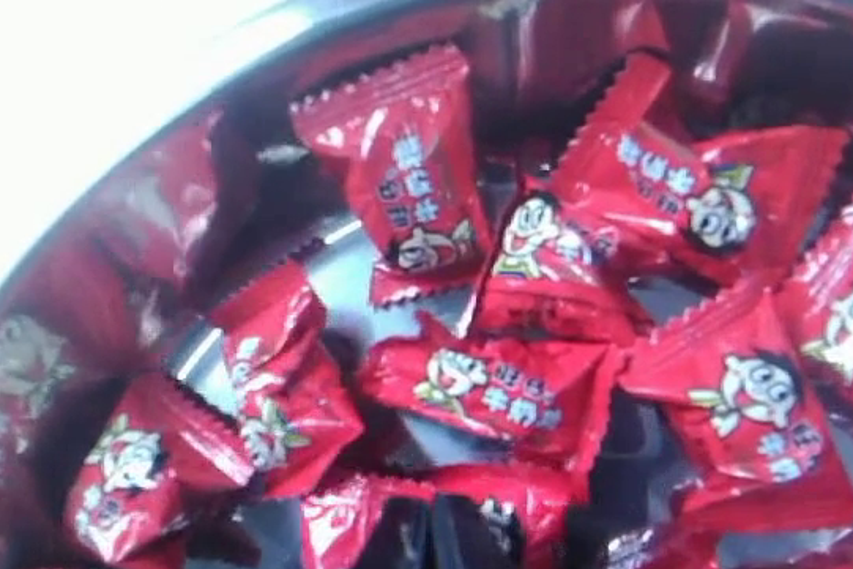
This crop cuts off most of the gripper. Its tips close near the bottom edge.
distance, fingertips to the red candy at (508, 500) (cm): 1.4
